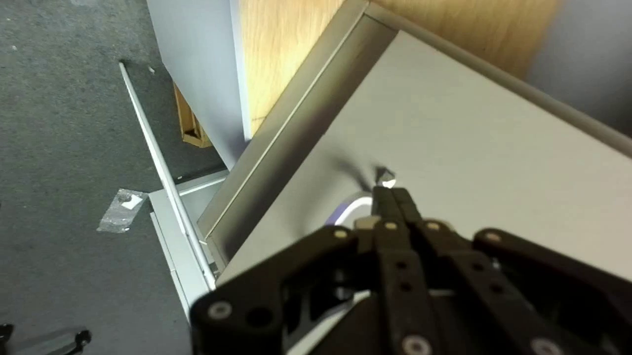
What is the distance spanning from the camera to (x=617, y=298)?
0.295 ft

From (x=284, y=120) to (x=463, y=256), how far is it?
16.19 inches

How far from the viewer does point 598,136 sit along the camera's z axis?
0.230 meters

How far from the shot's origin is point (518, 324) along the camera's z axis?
0.076 meters

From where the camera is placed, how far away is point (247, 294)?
9.0 centimetres

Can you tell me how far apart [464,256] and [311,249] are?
0.145 ft

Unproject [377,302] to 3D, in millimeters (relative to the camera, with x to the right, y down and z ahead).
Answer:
(15, 32, 92)

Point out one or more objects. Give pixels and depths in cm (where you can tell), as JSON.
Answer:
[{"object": "handle", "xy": [387, 178], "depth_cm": 31.5}, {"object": "white rail", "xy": [153, 143]}, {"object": "counter", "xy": [291, 54]}]

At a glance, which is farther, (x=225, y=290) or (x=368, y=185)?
(x=368, y=185)

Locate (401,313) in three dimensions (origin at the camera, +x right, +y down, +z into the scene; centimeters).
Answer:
(1.8, 2.9, 7.9)

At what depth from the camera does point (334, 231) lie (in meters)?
0.122

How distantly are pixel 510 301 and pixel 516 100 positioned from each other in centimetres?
22.0

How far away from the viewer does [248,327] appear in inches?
3.17

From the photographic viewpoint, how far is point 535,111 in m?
0.252

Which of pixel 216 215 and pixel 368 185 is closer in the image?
pixel 368 185

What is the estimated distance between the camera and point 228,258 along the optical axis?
53.2cm

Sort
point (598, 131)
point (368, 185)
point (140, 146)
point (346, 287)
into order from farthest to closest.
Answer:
1. point (140, 146)
2. point (368, 185)
3. point (598, 131)
4. point (346, 287)

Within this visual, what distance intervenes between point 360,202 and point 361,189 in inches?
1.02
